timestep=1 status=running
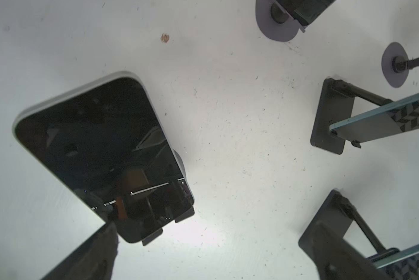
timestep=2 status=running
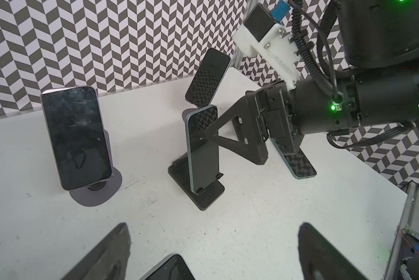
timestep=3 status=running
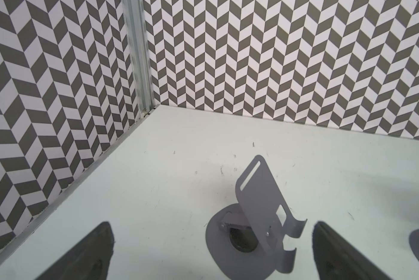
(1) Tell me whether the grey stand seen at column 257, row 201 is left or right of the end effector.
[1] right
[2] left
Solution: 1
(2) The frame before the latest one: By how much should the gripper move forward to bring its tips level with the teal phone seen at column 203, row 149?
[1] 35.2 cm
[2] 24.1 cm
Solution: 2
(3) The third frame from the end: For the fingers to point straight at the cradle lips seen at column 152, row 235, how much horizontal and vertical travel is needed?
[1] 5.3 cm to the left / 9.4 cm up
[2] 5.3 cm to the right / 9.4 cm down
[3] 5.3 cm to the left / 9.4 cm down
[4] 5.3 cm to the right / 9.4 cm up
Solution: 3
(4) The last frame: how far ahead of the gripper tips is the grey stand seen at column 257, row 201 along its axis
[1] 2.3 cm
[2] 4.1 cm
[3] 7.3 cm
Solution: 3
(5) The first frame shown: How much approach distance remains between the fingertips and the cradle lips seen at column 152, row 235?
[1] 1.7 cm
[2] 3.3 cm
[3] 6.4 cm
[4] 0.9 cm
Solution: 3
